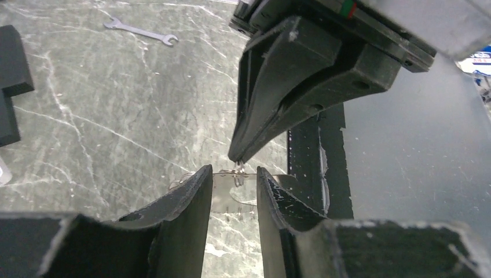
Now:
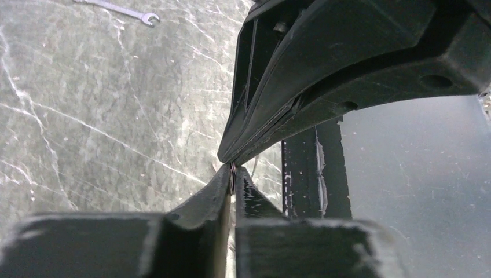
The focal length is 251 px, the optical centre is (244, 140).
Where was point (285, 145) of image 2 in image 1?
[291, 150]
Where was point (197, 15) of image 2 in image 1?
[211, 34]
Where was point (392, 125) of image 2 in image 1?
[394, 131]
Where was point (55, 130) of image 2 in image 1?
[90, 137]
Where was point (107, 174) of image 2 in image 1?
[133, 175]
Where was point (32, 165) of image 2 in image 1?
[72, 168]
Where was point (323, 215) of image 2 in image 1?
[326, 214]
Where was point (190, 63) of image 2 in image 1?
[204, 78]
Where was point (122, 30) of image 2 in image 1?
[146, 51]
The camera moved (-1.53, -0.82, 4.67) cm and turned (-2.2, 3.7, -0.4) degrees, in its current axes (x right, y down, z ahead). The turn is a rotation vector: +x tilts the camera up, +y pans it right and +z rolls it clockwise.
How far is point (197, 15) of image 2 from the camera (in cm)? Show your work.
Same point in image 1: (211, 34)
Lens distortion: small
Without the rotation = (211, 34) rotated by (2.2, -3.7, 0.4) degrees = (194, 21)
Disparity in y = 21 - 15 = 6 px, too small to triangulate
Depth ≈ 53.4 cm
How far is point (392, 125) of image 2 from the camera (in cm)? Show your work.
Same point in image 1: (394, 131)
Lens distortion: small
Without the rotation = (394, 131) rotated by (2.2, -3.7, 0.4) degrees = (373, 123)
Disparity in x = 373 - 392 = -19 px
Pixels from centre = 373 - 244 = 129 px
Depth = (focal length · move right - pixels from centre · move ahead) / disparity = (251 · (-1.53) - 129 · 4.67) / (-19) = (-384.03 - 602.43) / (-19) = -986.46 / (-19) = 51.9 cm
